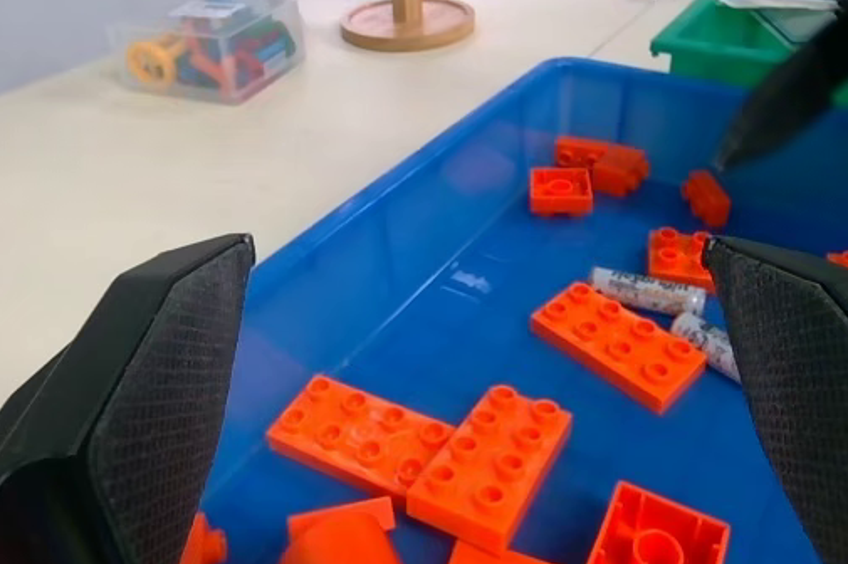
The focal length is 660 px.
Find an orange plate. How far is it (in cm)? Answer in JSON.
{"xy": [343, 430], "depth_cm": 22.0}
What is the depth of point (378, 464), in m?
0.21
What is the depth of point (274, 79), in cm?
54.1
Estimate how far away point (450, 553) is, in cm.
19.4
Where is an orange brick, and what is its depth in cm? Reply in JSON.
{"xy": [477, 487], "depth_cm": 19.0}
